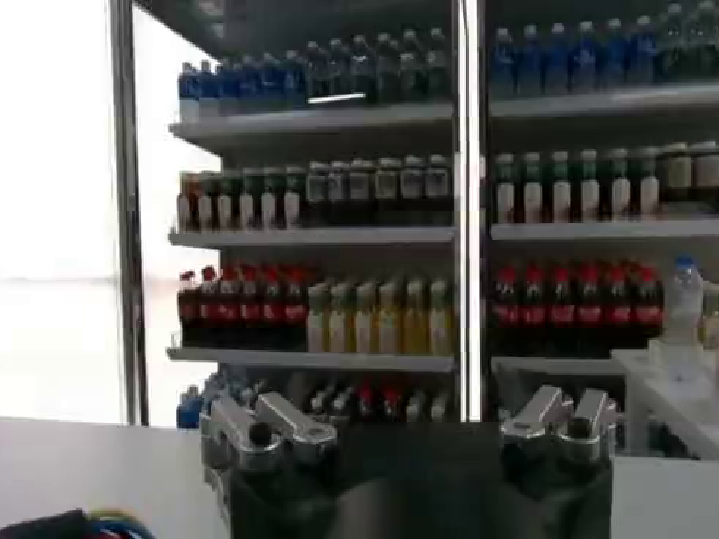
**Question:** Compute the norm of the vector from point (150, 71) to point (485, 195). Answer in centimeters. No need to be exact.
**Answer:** Approximately 182 centimeters

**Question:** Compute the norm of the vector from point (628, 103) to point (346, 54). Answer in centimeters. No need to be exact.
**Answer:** Approximately 80 centimeters

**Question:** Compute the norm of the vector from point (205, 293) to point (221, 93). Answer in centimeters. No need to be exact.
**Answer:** Approximately 63 centimeters

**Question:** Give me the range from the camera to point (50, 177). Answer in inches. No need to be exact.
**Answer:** Approximately 97 inches

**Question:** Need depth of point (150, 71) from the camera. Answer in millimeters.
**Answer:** Approximately 2288 millimeters

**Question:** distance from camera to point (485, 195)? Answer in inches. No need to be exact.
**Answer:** Approximately 47 inches

